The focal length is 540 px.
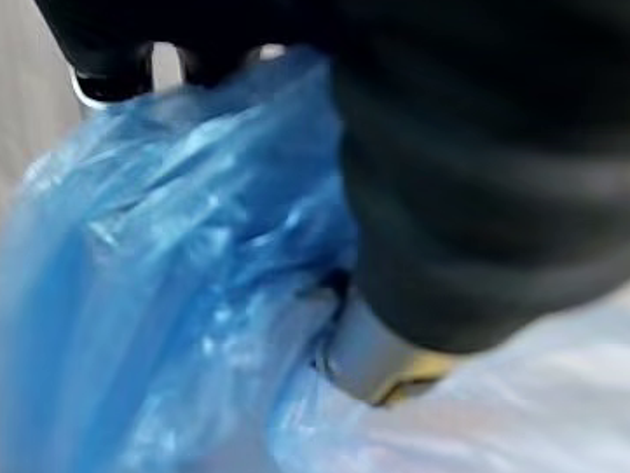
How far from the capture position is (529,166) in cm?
6.6

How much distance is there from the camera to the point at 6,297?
13.0 centimetres

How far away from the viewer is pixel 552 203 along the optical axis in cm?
6.8

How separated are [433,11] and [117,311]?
10.1cm

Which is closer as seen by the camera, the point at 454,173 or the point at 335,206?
the point at 454,173

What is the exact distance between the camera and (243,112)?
120 mm

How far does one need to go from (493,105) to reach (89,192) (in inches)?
3.71

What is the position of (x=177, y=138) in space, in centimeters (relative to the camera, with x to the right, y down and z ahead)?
(-3.1, -2.2, 12.5)

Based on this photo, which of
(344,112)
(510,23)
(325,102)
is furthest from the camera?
(325,102)

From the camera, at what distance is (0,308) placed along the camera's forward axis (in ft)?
0.43

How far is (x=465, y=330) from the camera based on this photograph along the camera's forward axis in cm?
9.9

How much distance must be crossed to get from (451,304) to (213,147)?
0.06 metres

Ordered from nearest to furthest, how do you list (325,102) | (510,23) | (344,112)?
(510,23)
(344,112)
(325,102)

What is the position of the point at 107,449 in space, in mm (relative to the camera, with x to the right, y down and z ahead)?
(-61, 62, 153)

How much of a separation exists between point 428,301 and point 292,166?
47mm

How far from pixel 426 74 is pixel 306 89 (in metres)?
0.05

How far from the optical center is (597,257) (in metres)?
0.08

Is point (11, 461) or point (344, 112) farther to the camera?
point (11, 461)

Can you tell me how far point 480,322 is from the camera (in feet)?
0.31

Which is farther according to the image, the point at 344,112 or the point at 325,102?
the point at 325,102

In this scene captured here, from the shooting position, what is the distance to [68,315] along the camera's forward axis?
132 mm

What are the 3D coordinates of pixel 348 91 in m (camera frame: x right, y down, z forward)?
(0.005, -0.020, 0.077)

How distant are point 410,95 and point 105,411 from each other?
4.74 inches
